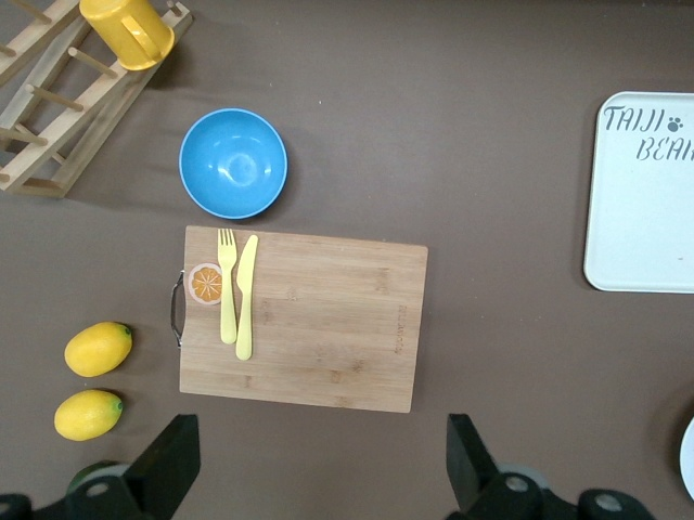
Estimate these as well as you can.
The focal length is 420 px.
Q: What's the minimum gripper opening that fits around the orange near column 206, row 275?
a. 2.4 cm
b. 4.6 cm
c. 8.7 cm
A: b.
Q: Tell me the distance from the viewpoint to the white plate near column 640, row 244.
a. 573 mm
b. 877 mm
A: a.
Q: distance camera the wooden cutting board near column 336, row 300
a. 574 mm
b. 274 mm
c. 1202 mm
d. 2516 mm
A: a.
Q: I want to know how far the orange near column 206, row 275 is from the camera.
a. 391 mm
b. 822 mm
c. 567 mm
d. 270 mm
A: c.
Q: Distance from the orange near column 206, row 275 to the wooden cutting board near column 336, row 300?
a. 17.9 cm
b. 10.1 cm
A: a.
